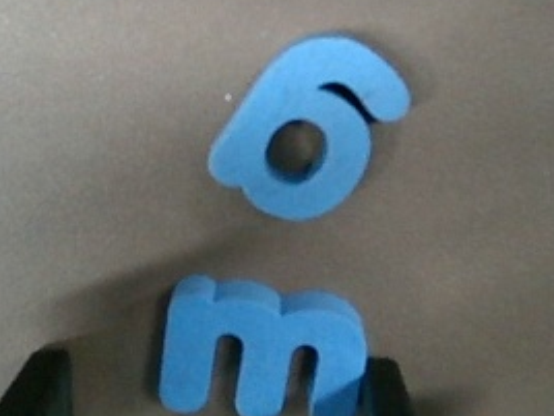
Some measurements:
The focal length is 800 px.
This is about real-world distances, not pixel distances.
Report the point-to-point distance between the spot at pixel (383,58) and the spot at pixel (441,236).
1.4 inches.
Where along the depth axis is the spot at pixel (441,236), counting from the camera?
5.9 inches.
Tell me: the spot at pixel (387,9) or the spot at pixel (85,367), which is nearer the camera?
The spot at pixel (387,9).
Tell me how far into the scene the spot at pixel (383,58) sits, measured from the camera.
5.2 inches.
